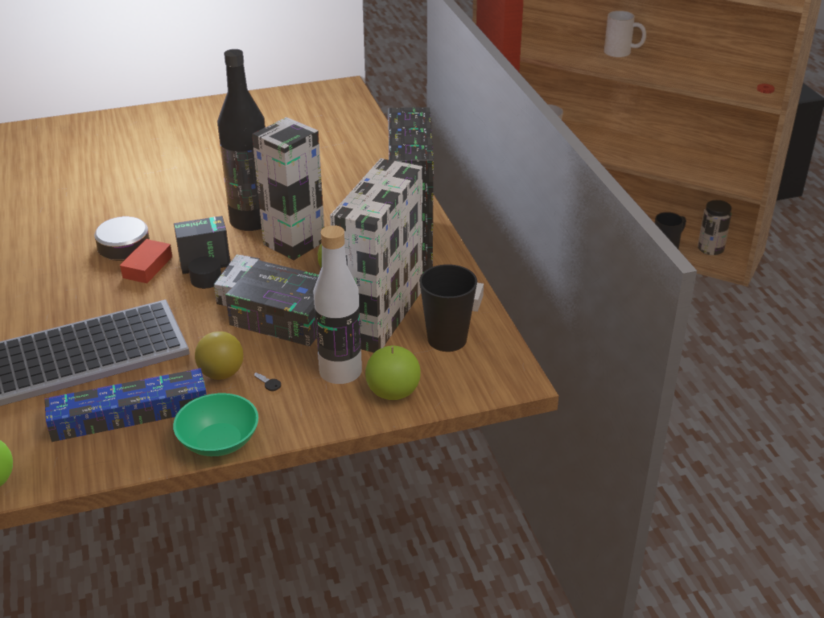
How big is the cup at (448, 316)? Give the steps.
True size: about 12.4 cm
Edges: (448, 264), (448, 351)
Size in pixels = 351 - 264 = 87 px
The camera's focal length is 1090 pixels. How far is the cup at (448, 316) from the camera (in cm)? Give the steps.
Depth = focal length * true size / size in pixels = 1090 * 12.4 / 87 = 155.4 cm
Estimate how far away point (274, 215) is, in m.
1.725
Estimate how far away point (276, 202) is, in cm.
170.5
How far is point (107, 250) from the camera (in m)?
1.739
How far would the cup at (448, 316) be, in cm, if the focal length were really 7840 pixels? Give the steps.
Depth = focal length * true size / size in pixels = 7840 * 12.4 / 87 = 1117.4 cm
